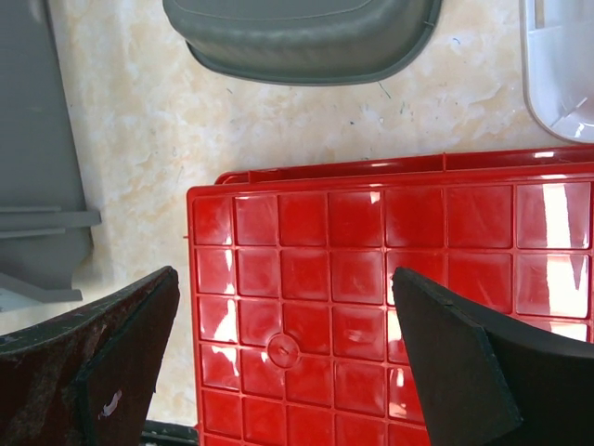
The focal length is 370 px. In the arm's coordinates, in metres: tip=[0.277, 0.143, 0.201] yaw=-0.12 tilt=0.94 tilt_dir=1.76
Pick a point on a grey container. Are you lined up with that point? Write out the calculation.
Grey container: at (306, 42)
Going straight down, the gripper lands at: (351, 255)
Error right in the image ≈ -0.039 m
Error up in the image ≈ 0.163 m
Image right, in the arm's axes = (cos(yaw), sin(yaw)) = (cos(-0.12), sin(-0.12)) = (0.993, -0.120)
Image up, in the arm's axes = (-sin(yaw), cos(yaw)) = (0.120, 0.993)
Move = error right × image right + error up × image up = -0.039 × (0.993, -0.120) + 0.163 × (0.120, 0.993) = (-0.019, 0.167) m
Target = tip + move = (0.277, 0.143) + (-0.019, 0.167) = (0.258, 0.310) m
Length of the move = √((-0.019)² + 0.167²) = 0.168 m
Lined up (within 0.02 m)? 0.168 ≥ 0.02, so no
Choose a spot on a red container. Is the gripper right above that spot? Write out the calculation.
Red container: at (302, 362)
Going straight down, the gripper lands at: (351, 255)
Error right in the image ≈ -0.039 m
Error up in the image ≈ -0.082 m
Image right, in the arm's axes = (cos(yaw), sin(yaw)) = (cos(-0.12), sin(-0.12)) = (0.993, -0.120)
Image up, in the arm's axes = (-sin(yaw), cos(yaw)) = (0.120, 0.993)
Move = error right × image right + error up × image up = -0.039 × (0.993, -0.120) + (-0.082) × (0.120, 0.993) = (-0.049, -0.077) m
Target = tip + move = (0.277, 0.143) + (-0.049, -0.077) = (0.228, 0.066) m
Length of the move = √((-0.049)² + (-0.077)²) = 0.091 m
Lined up (within 0.02 m)? 0.091 ≥ 0.02, so no
